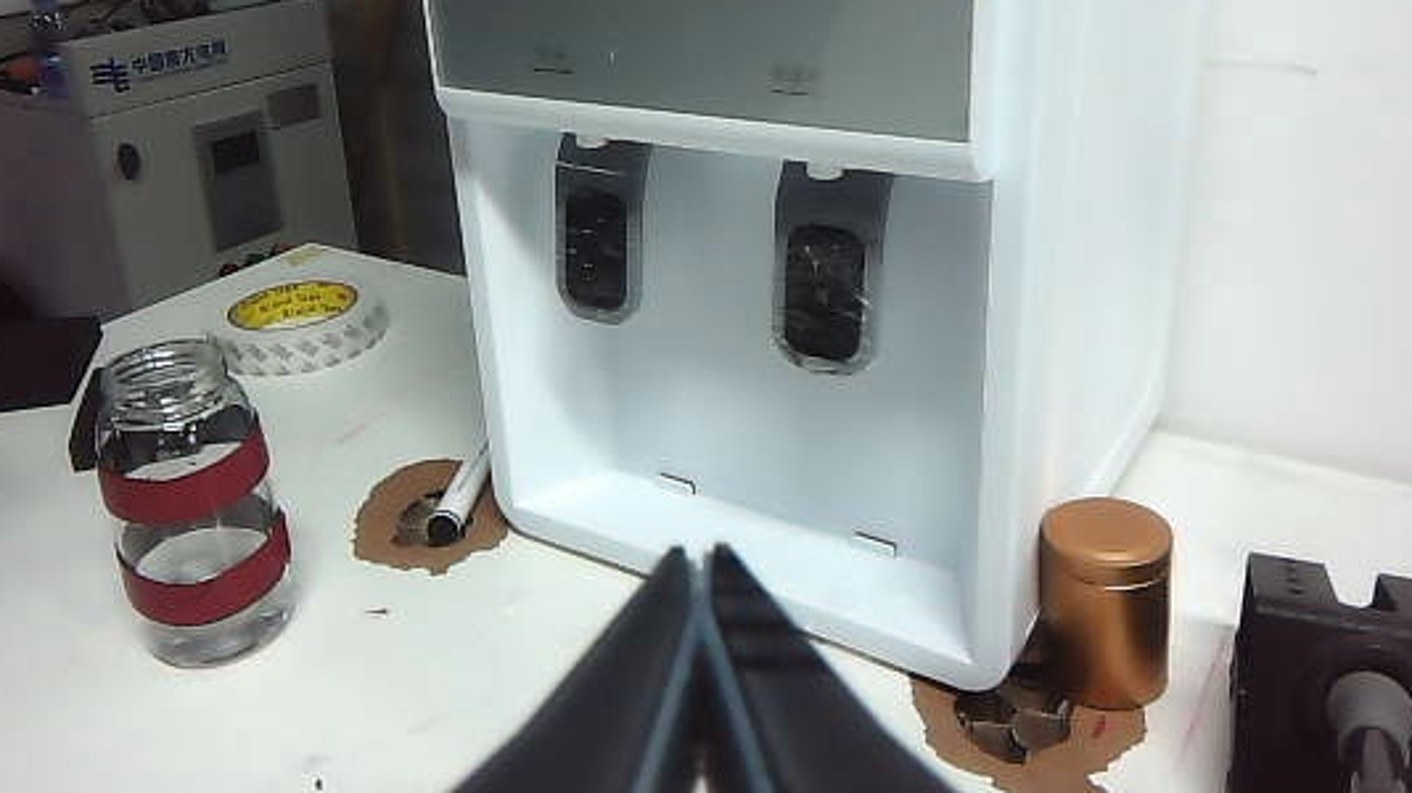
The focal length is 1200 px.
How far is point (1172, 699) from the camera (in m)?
0.460
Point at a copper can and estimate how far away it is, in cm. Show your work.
Location: (1103, 604)
Edge pixels: (1105, 498), (1105, 707)
Size in pixels = 707 - 498 = 209 px
Actual size ≈ 7.7 cm
Distance = focal length · actual size / size in pixels = 1200 · 7.7 / 209 = 44.2 cm
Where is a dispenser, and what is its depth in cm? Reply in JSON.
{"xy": [794, 104], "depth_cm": 39.6}
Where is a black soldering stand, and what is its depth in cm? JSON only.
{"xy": [1363, 715], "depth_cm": 34.4}
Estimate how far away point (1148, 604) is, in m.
0.442
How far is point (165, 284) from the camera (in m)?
1.847
